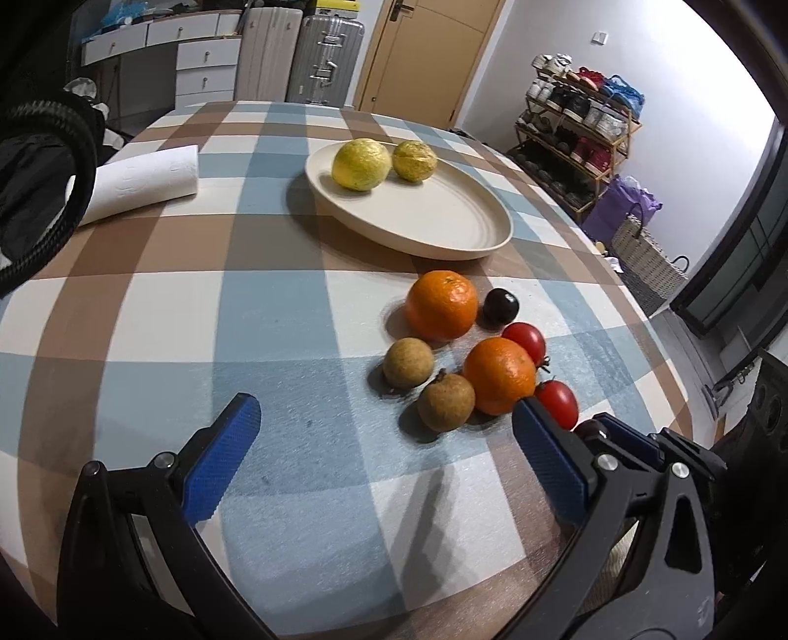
(1) Is the white paper towel roll at (143, 182) closer to the camera or farther from it than the plate at (443, 221)?
Solution: Closer.
(2) Assess: is the longans at (446, 401) narrow enough for a finger spread of 5 centimetres? (Y/N)
Solution: Y.
(3) Which direction, right or left, would a robot push the white paper towel roll at (143, 182) to get it to the shoe rack at (581, 133)?
Solution: Right.
(4) If the shoe rack at (581, 133) stays put, which way does the longans at (446, 401) go to reach it, right or left?
Solution: Right.
(5) So to get the longans at (446, 401) to the shoe rack at (581, 133), are we moving it closer to the camera or farther from the camera?
Solution: Farther.
(6) which direction does the plate at (443, 221) need to be dragged to reach the white paper towel roll at (143, 182), right or left?
Solution: Left.
